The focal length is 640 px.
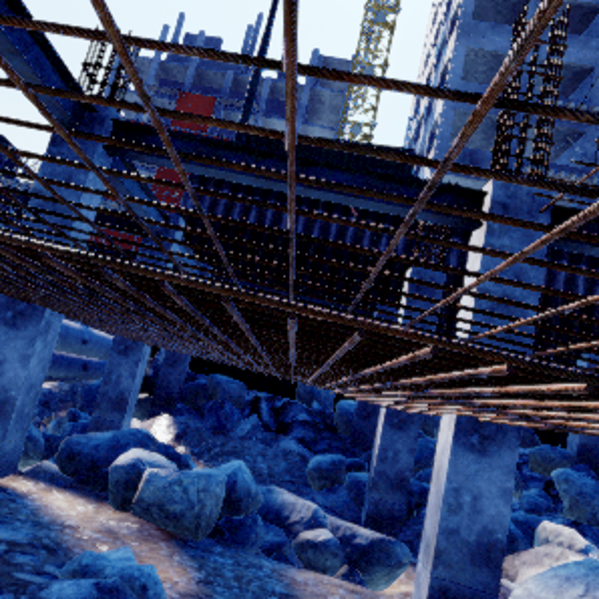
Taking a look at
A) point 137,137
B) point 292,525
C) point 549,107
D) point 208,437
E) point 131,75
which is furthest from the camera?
point 208,437

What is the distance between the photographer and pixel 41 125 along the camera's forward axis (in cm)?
246

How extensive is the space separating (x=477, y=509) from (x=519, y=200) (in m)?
3.11

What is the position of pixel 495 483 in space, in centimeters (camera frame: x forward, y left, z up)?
(674, -177, -166)

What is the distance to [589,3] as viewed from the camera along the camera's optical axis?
1505 inches

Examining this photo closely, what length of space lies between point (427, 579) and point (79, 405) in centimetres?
1261

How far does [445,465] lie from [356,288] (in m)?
12.9

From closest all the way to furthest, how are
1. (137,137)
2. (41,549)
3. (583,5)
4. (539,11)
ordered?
1. (539,11)
2. (41,549)
3. (137,137)
4. (583,5)

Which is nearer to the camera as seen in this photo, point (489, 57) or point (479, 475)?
point (479, 475)

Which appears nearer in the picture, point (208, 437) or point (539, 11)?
point (539, 11)

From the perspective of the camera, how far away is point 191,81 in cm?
6310

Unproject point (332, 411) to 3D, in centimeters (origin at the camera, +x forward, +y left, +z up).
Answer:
(1847, -74, -288)

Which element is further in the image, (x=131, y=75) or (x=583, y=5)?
(x=583, y=5)

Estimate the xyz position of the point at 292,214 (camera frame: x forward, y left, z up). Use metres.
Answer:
(2.77, 0.05, 0.38)

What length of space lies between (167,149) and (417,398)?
480 cm

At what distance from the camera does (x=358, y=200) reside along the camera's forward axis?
23.9 ft

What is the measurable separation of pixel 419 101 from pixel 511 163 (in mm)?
19292

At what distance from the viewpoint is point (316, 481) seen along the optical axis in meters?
12.9

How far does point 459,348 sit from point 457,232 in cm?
1820

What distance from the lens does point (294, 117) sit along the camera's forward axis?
1.78m

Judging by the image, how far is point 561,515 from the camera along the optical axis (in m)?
14.2

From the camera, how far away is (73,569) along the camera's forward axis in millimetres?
4251

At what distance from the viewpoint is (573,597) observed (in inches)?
205
